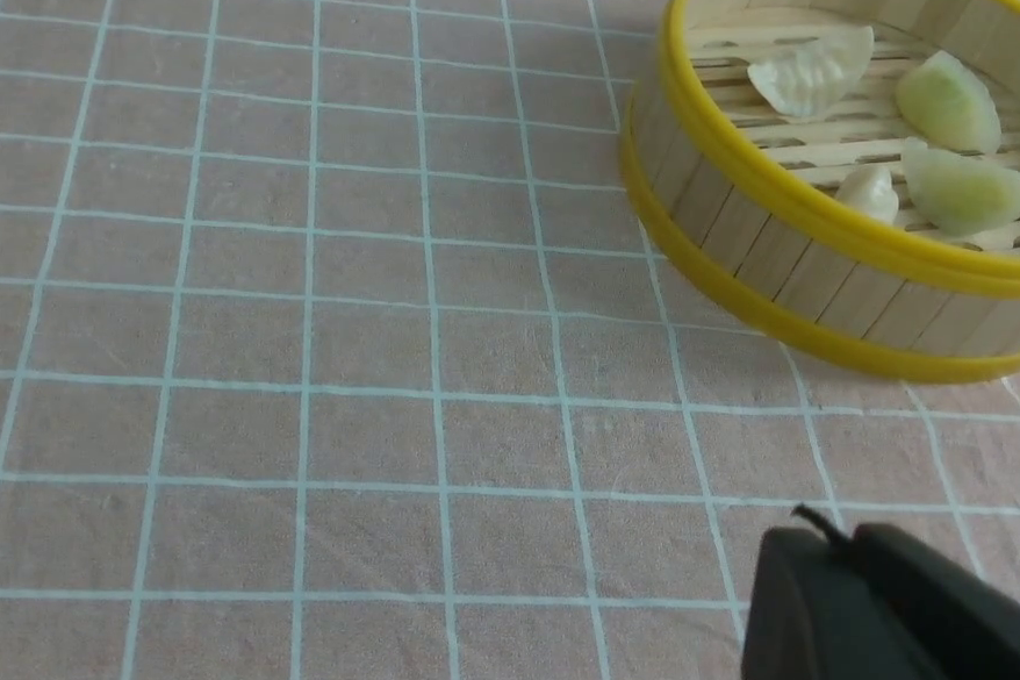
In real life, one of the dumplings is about 5.2 cm long.
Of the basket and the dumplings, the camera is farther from the dumplings.
